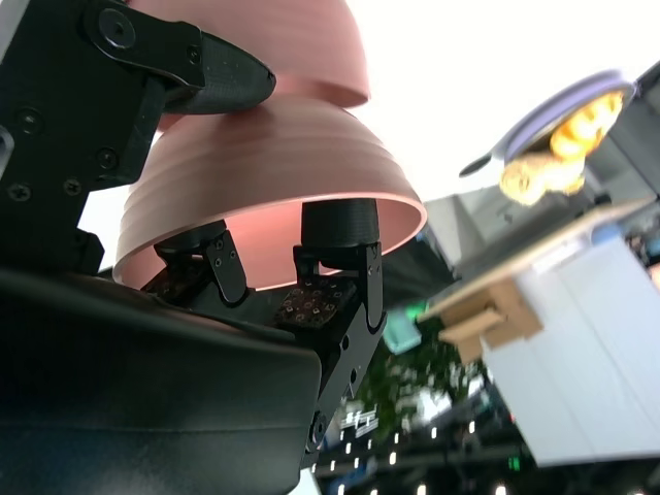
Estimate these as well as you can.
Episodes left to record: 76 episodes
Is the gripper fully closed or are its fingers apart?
Open, fingers apart
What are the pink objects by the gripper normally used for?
Holding food
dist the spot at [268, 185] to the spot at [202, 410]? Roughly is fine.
Straight line: 0.06 m.
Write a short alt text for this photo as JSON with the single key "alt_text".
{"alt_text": "A black robot gripper with its fingers around pink bowls above a white surface, with a cluttered room behind"}
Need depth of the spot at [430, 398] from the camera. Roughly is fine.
Close to 3.84 m.
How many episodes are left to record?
There are 76 episodes left to record.
